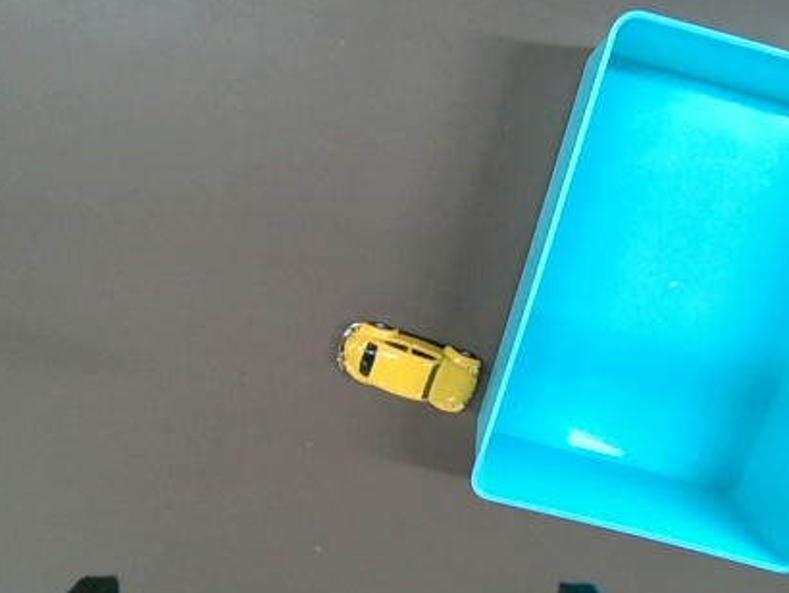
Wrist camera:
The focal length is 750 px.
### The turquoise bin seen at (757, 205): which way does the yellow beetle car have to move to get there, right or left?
right

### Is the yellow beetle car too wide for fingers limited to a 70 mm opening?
no

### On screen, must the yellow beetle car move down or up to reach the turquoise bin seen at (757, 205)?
up

